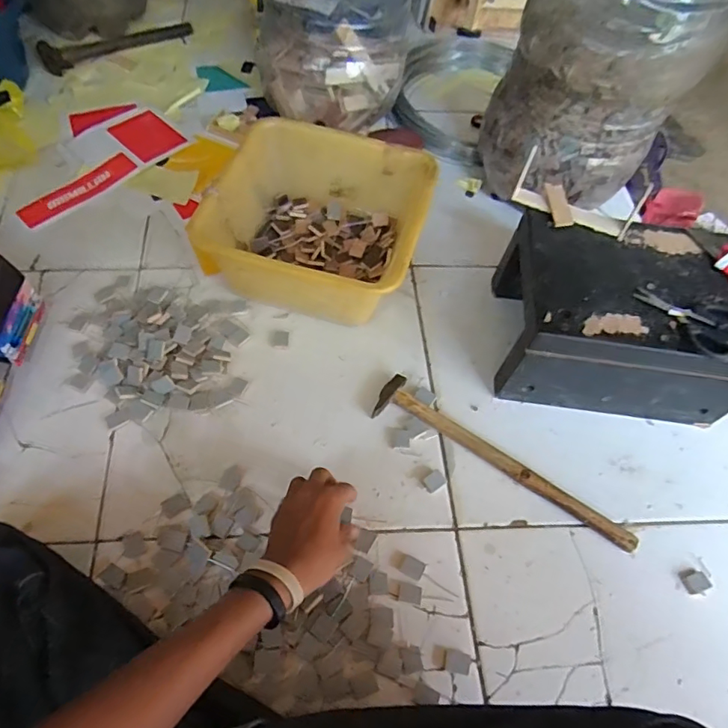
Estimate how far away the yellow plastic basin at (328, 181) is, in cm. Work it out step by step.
Edges: (199, 205), (411, 264)
True size ≈ 30.5 cm
Size in pixels = √((411 - 199)² + (264 - 205)²) = 220 px
Focal length ≈ 520 px
Depth = focal length × true size / size in pixels = 520 × 30.5 / 220 = 72.1 cm
